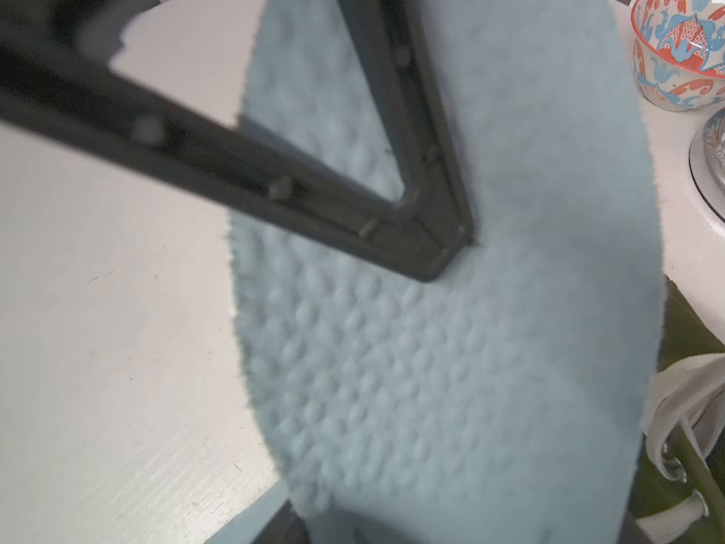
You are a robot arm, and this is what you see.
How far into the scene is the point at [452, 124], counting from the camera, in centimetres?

Maybe 5.9 cm.

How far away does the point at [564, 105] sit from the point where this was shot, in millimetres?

54 mm, roughly.

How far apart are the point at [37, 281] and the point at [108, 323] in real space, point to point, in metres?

0.069 m or so.

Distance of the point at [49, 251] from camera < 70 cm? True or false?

true

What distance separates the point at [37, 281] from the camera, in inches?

Somewhere near 11.4 in.

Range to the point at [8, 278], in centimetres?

The point at [8, 278] sits about 29.4 cm away.

